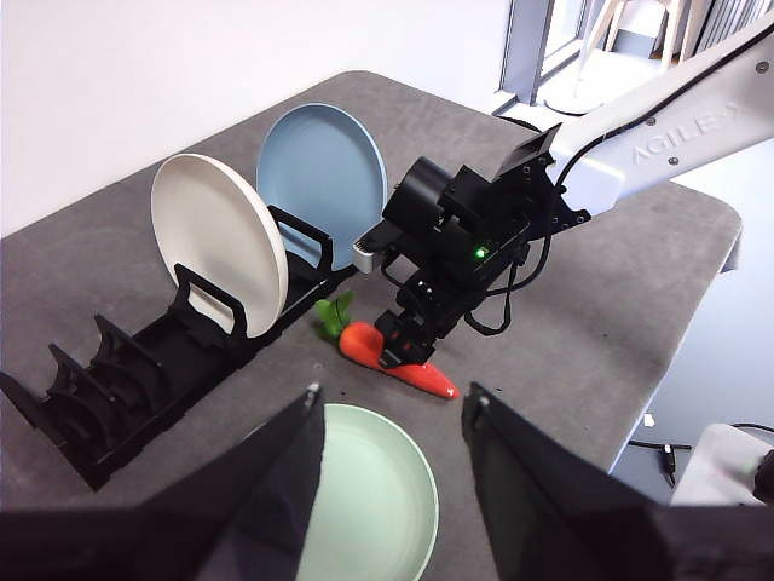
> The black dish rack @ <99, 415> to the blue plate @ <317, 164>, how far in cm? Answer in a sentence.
The estimated distance from the blue plate @ <317, 164> to the black dish rack @ <99, 415> is 37.5 cm.
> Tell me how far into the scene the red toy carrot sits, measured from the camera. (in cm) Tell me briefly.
The depth of the red toy carrot is 59.0 cm.
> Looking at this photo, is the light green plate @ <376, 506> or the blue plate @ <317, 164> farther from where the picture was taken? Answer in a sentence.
Of the light green plate @ <376, 506> and the blue plate @ <317, 164>, the camera is farther from the blue plate.
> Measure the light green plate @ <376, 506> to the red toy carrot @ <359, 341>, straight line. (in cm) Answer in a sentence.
The 3D distance between the light green plate @ <376, 506> and the red toy carrot @ <359, 341> comes to 16.9 cm.
